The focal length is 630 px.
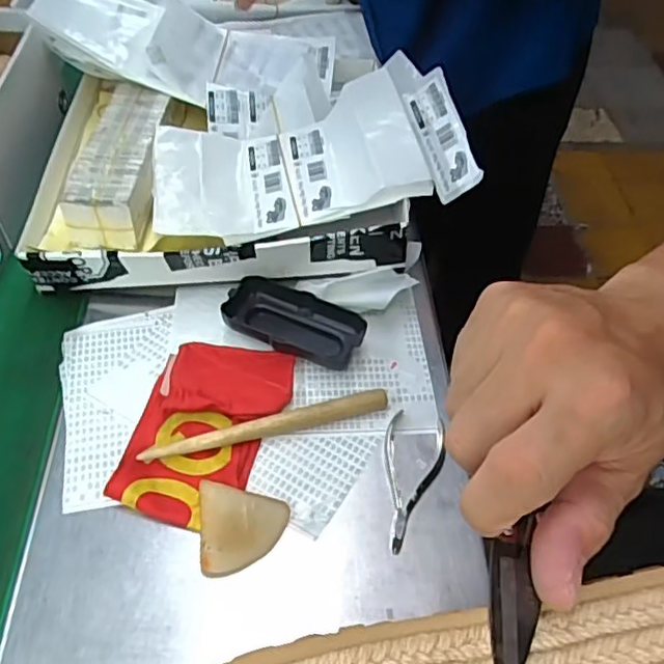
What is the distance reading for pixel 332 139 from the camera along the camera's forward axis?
58.0 cm

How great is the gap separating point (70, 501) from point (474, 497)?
325 mm

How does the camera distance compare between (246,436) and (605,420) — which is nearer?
(605,420)

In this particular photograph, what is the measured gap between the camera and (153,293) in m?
0.544

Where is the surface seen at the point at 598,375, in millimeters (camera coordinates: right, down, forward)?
(80, 13, 191)

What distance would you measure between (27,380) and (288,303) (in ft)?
0.699

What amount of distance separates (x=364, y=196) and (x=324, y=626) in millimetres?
322

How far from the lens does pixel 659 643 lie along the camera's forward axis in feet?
0.594

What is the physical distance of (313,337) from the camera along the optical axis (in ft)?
1.681

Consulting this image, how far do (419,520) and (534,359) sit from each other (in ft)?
0.827

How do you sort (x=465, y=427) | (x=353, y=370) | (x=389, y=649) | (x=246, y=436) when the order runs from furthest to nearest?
1. (x=353, y=370)
2. (x=246, y=436)
3. (x=465, y=427)
4. (x=389, y=649)

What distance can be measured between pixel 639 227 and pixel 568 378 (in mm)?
1740

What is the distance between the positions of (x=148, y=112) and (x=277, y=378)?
311 mm

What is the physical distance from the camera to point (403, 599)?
391 millimetres

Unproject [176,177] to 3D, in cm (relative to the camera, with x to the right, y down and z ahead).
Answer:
(-13.7, -13.6, 56.0)

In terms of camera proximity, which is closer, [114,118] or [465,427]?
[465,427]

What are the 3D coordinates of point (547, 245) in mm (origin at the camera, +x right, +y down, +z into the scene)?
(567, -228, 1667)

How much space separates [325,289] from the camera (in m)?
0.506

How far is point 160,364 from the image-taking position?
49.4 cm

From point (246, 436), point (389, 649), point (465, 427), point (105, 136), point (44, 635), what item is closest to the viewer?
point (389, 649)

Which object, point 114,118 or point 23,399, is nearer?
point 23,399

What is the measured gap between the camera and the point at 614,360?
0.196 m

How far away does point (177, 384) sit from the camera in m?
0.468
